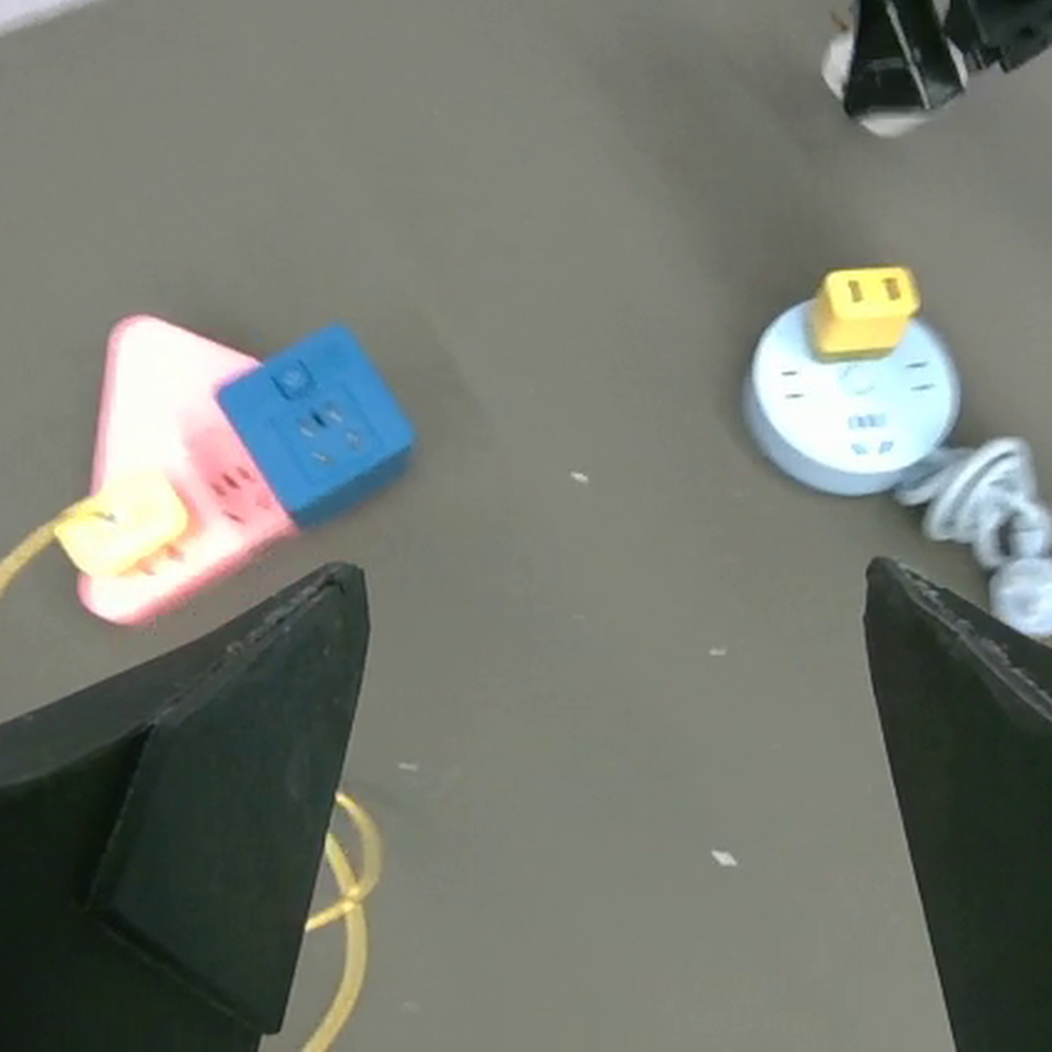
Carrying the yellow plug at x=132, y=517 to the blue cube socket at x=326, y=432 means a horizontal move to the right in the frame.
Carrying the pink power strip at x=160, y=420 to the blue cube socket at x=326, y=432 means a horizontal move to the right in the frame.
